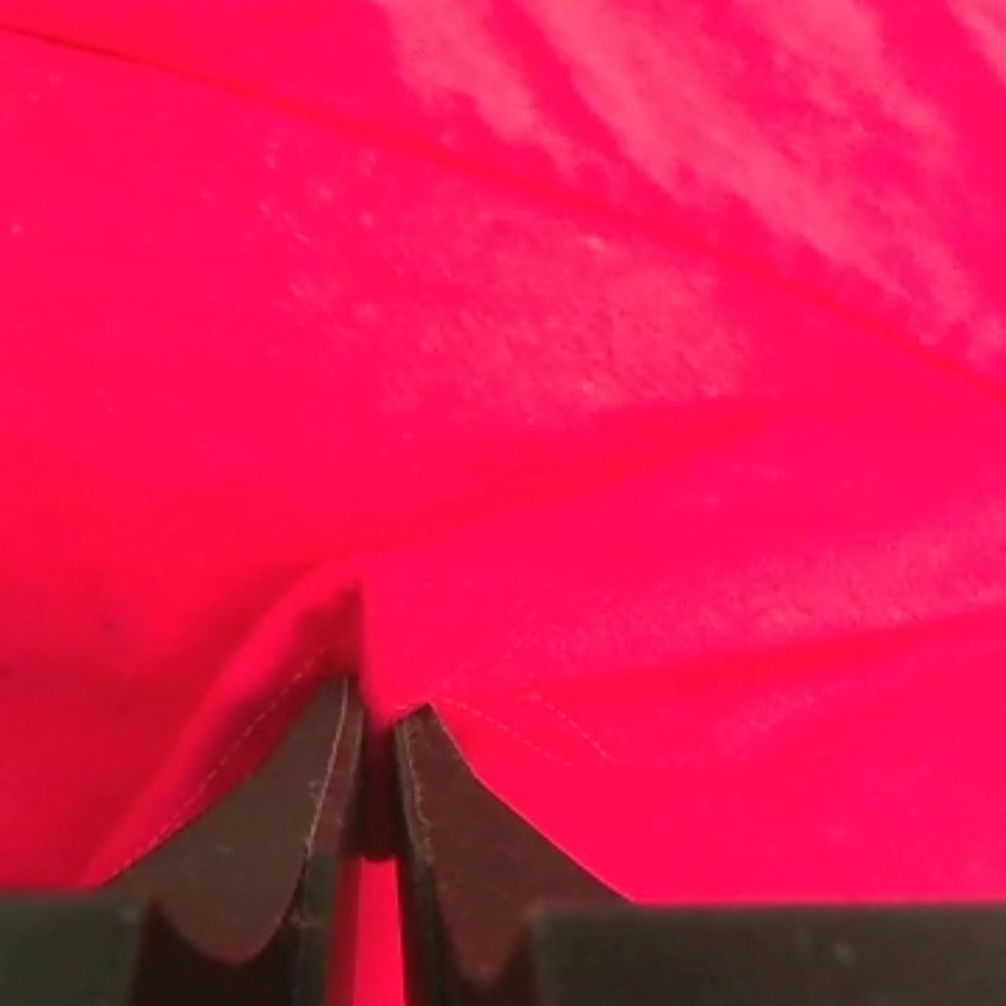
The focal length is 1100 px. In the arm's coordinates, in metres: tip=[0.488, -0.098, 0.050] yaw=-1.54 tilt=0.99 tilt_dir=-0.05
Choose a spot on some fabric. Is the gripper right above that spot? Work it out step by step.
Fabric: at (693, 337)
Going straight down, the gripper lands at: (365, 711)
Error right in the image ≈ 0.052 m
Error up in the image ≈ 0.057 m
Image right, in the arm's axes = (cos(yaw), sin(yaw)) = (cos(-1.54), sin(-1.54)) = (0.031, -1.000)
Image up, in the arm's axes = (-sin(yaw), cos(yaw)) = (1.000, 0.031)
Move = error right × image right + error up × image up = 0.052 × (0.031, -1.000) + 0.057 × (1.000, 0.031) = (0.059, -0.050) m
New position = tip + move = (0.488, -0.098) + (0.059, -0.050) = (0.547, -0.148) m
Distance to move = √(0.059² + (-0.050)²) = 0.077 m
Lined up (within 0.02 m)? 0.077 ≥ 0.02, so no
